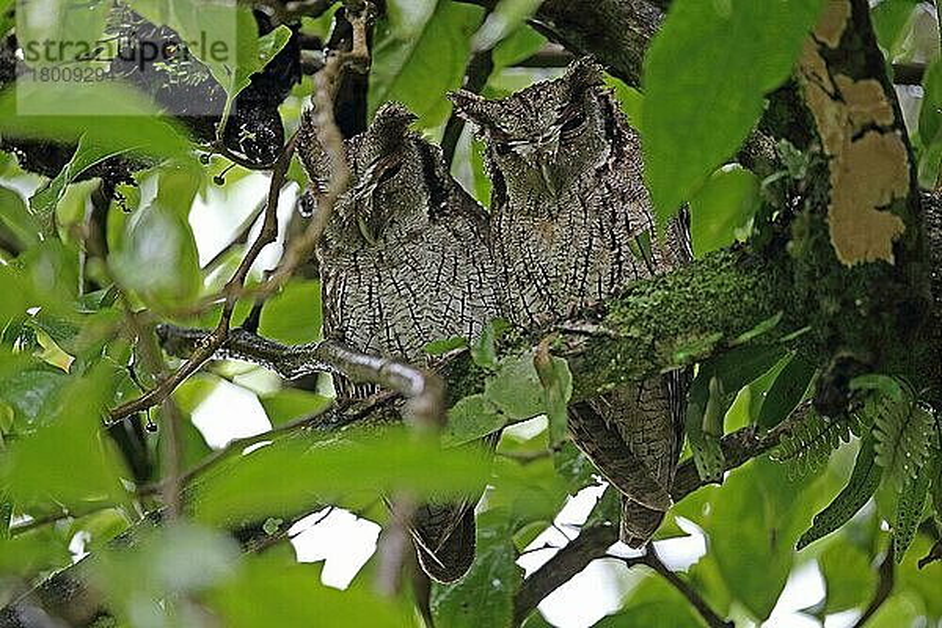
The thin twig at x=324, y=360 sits 92cm from the camera.
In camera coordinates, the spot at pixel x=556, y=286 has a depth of 116cm.
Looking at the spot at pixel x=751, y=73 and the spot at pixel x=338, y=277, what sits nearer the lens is the spot at pixel x=751, y=73.
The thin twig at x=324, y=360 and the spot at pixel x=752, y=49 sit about 31cm from each other.
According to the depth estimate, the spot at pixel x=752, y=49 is 70cm from the camera.
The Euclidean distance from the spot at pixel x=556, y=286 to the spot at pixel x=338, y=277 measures 15cm.
